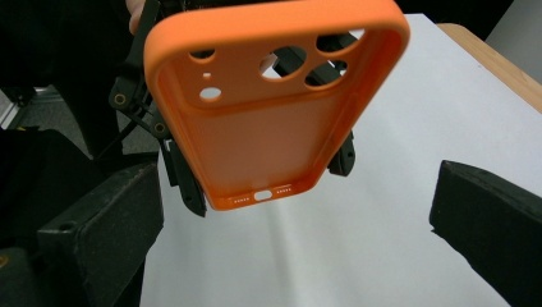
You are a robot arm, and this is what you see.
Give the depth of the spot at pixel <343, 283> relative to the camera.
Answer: 8.8 inches
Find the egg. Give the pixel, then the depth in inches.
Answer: Not in view
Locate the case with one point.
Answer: <269, 128>
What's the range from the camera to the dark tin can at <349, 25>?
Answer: Not in the image
